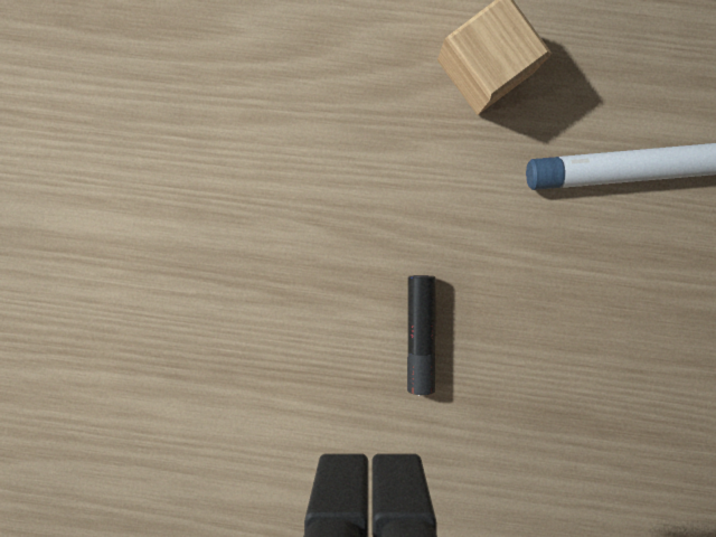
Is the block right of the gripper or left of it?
Right.
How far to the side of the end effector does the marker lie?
9.0 centimeters right.
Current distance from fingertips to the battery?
9.7 centimeters.
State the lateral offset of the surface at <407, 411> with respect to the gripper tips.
1.5 centimeters right.
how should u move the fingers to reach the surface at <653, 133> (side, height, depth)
10.7 centimeters right, 9.2 centimeters up, 10.3 centimeters forward.
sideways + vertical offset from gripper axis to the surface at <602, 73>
8.7 centimeters right, 11.5 centimeters up.
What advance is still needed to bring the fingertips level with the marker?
9.1 centimeters.
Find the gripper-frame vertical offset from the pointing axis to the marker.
7.8 centimeters up.
